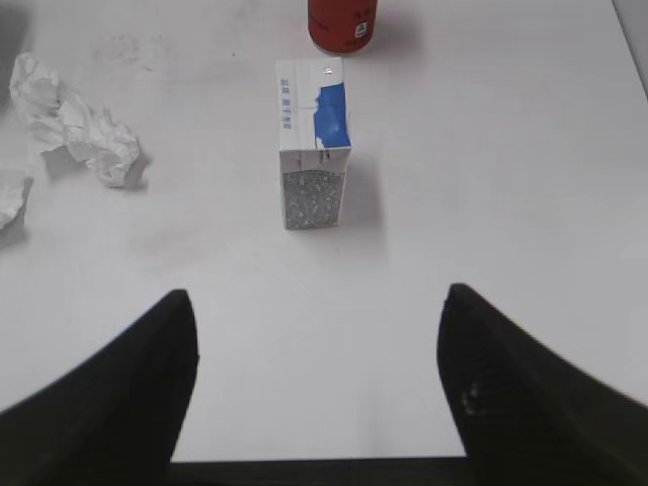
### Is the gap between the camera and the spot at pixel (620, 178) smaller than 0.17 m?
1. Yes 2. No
2

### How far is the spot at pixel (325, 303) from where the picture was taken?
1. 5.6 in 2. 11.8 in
2

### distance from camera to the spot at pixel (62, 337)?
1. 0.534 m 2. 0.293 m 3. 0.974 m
2

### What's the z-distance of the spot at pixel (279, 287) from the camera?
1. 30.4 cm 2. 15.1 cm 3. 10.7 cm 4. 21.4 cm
1

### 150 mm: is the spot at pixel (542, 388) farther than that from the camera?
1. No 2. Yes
1

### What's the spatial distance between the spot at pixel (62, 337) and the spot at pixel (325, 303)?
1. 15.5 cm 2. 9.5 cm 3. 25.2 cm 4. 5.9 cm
1

